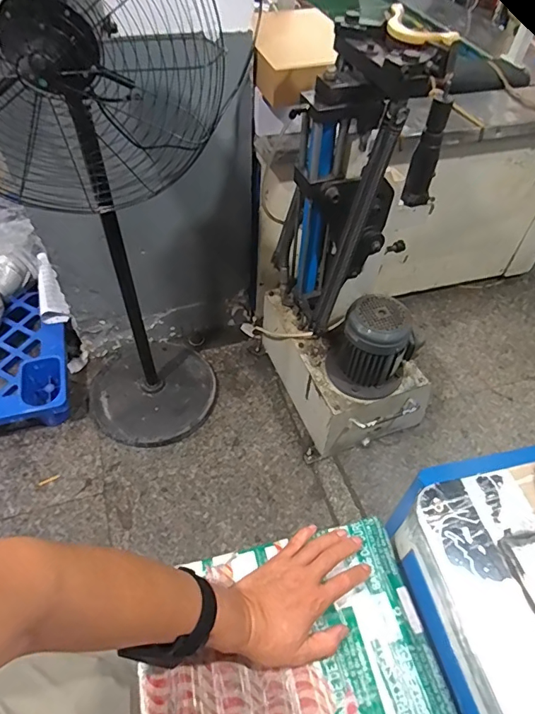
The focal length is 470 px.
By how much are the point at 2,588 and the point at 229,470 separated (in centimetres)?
111.7

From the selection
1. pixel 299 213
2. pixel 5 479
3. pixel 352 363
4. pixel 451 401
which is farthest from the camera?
pixel 451 401

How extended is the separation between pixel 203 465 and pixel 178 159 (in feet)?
2.80

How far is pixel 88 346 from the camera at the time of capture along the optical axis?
5.290ft

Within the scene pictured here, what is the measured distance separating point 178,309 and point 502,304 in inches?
50.19

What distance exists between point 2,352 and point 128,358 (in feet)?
1.25

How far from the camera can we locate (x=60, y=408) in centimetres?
137.9

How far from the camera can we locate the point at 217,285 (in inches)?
63.12

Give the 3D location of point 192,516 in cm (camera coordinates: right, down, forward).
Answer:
(-20.9, 44.5, 129.4)

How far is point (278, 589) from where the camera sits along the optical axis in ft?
1.67

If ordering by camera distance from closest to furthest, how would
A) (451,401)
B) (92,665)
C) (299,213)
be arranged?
(92,665)
(299,213)
(451,401)

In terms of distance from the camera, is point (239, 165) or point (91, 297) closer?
point (239, 165)

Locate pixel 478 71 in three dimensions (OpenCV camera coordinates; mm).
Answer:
(675, -910, 1504)

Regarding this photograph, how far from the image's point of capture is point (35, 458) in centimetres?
139.2

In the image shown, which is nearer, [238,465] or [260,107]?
[260,107]

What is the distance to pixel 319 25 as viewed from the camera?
4.112 ft

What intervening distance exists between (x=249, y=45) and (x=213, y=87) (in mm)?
117

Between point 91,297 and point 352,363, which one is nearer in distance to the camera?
point 352,363

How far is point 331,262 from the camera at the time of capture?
109.2 centimetres

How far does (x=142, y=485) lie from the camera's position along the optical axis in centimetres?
135.8

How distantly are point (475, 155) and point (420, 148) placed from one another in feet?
1.53

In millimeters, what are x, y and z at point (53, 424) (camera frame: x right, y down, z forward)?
(-660, 208, 1437)

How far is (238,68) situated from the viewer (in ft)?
3.58
